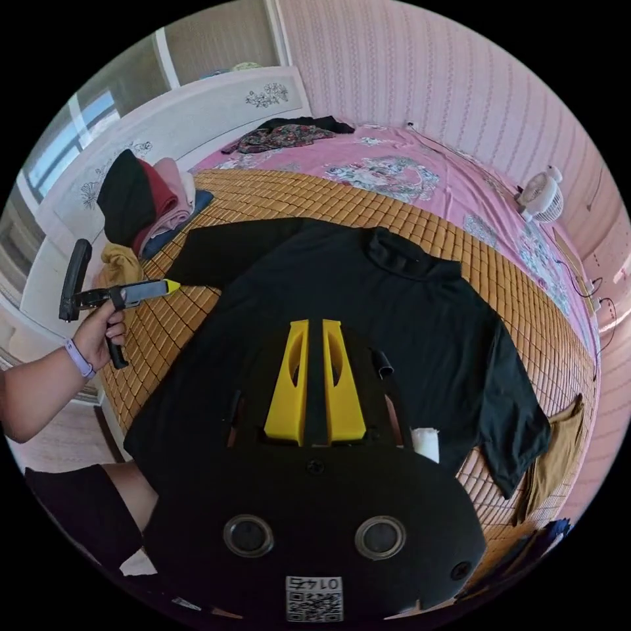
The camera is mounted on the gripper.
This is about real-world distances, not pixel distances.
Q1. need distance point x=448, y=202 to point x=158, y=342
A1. It comes to 75.9 cm.

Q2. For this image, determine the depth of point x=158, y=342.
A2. About 27.0 cm.

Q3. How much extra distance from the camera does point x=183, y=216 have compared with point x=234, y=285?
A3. Approximately 6.1 cm.

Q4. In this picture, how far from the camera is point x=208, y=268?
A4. Roughly 32.3 cm.

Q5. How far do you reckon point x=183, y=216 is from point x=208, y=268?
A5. They're about 21.5 cm apart.

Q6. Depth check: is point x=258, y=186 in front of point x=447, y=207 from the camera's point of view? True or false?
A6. False.

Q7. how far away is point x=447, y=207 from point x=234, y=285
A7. About 54.5 cm apart.

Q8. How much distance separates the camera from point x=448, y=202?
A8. About 36.8 cm from the camera.

